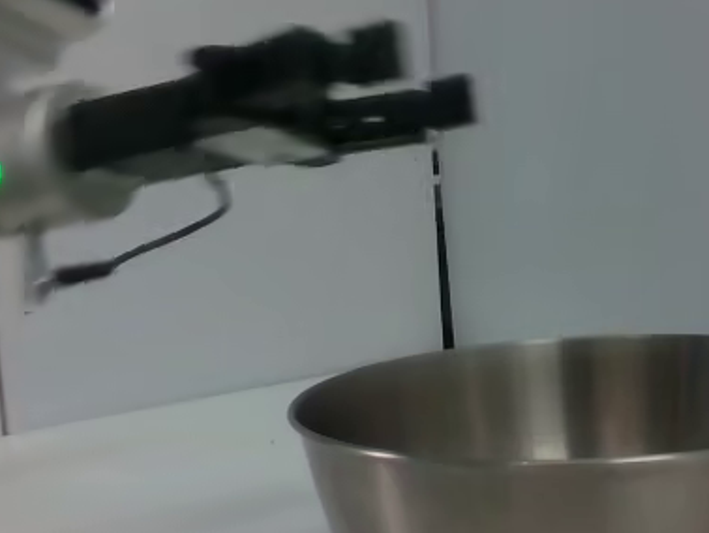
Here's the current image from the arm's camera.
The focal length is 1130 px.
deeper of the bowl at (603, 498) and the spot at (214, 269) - The spot at (214, 269)
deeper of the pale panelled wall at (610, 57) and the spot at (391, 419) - The pale panelled wall at (610, 57)
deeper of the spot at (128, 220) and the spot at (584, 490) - The spot at (128, 220)
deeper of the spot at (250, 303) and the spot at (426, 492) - The spot at (250, 303)
